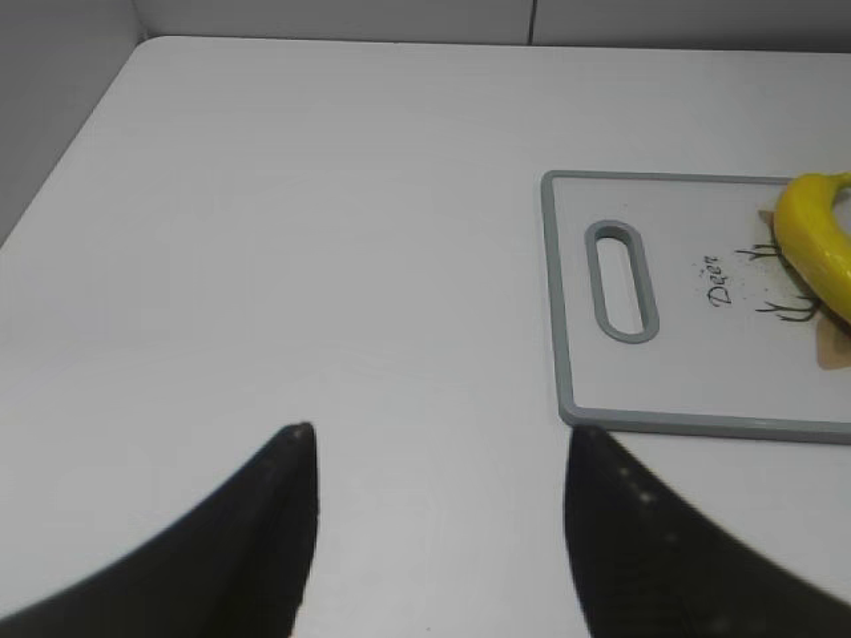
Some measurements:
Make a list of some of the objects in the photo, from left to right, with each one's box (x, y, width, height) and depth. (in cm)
- white cutting board: [543, 171, 308, 270]; 40.7 cm
- yellow banana: [774, 173, 77, 150]; 43.2 cm

